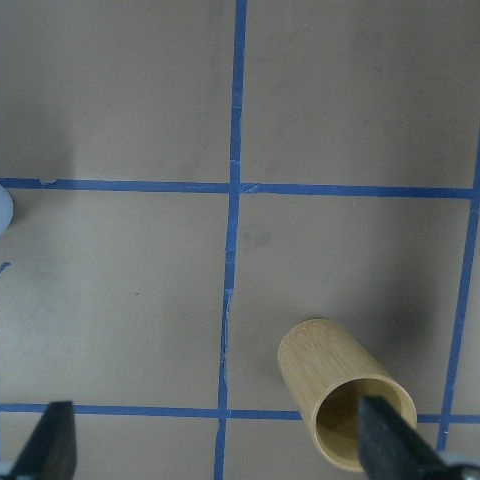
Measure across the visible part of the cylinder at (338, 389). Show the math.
Physical size ~ 7.7 cm
Edges: (303, 419), (374, 360)
Size in the image = sqrt((374 - 303)**2 + (419 - 360)**2) = 92 px
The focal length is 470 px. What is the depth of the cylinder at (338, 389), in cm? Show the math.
Depth = focal length * physical size / size in the image = 470 * 7.7 / 92 = 39.3 cm
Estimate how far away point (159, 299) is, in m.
0.472
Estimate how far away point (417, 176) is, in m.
0.448
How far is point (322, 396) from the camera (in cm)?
35.4
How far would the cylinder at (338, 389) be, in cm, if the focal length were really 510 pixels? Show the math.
Depth = focal length * physical size / size in the image = 510 * 7.7 / 92 = 42.7 cm
